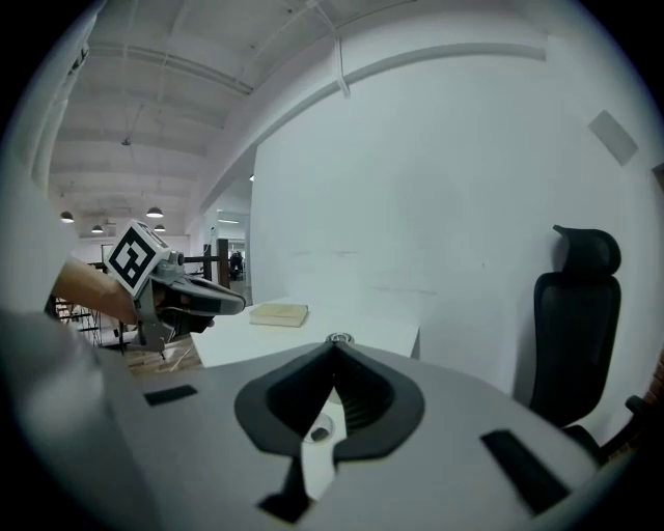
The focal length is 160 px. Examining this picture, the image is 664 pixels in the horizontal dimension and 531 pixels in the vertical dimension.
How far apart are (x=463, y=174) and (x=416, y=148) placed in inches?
8.76

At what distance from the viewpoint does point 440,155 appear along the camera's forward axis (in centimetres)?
47.7

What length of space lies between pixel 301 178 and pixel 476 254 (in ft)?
3.296

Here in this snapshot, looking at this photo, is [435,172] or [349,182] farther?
[349,182]

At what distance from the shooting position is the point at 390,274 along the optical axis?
2.079 ft

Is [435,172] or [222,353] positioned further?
[435,172]

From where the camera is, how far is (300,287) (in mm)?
963

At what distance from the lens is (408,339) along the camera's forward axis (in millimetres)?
485

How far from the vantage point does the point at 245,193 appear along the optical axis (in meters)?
4.242

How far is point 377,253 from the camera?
665 millimetres

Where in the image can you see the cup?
[338, 338]

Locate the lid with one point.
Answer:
(320, 429)

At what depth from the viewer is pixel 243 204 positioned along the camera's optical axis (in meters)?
4.284

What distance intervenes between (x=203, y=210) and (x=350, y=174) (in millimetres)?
4260

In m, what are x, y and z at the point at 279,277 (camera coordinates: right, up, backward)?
(-0.402, -0.077, -1.091)

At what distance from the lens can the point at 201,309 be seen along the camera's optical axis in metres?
0.137

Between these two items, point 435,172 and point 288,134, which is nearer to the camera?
point 435,172

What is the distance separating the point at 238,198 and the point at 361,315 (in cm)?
522.3

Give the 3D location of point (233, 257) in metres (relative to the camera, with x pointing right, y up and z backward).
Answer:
(-3.453, 0.307, -4.788)
